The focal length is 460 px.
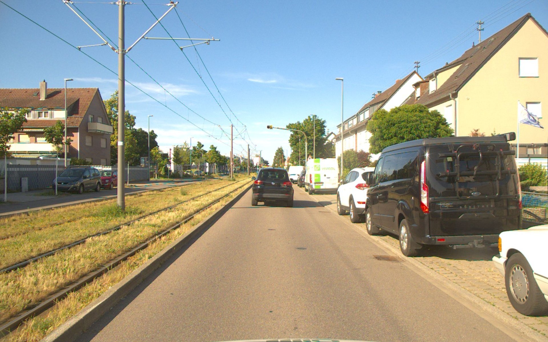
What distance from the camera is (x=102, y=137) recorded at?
209ft

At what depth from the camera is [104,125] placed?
61.3 m

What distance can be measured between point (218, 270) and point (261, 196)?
1217cm

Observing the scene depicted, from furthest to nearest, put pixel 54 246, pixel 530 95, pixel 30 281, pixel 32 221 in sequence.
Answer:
pixel 530 95 → pixel 32 221 → pixel 54 246 → pixel 30 281

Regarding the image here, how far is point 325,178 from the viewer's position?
97.0 feet

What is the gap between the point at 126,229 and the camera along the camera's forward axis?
1187cm

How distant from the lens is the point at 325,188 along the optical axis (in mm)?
29545

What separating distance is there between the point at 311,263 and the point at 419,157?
2654mm

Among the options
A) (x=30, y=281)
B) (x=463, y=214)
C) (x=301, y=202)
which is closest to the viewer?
(x=30, y=281)

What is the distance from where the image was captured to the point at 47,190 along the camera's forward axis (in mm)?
28858

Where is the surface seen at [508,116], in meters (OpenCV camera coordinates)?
(14.70, -3.15, 29.49)

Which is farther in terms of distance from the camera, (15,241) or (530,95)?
(530,95)

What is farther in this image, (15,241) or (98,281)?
(15,241)

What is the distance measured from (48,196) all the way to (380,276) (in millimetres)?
26249

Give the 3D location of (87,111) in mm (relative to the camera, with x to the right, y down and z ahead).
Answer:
(-24300, -6927, 58667)

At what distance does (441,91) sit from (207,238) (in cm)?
2653

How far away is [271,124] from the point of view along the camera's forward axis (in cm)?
4658

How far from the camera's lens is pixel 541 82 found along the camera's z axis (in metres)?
29.6

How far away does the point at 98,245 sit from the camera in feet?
30.5

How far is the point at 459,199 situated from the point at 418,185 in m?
0.71

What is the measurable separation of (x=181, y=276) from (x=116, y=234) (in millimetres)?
4896

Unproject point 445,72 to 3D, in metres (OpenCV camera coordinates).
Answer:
(12.59, -6.88, 34.73)

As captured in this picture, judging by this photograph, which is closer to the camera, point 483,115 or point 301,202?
point 301,202
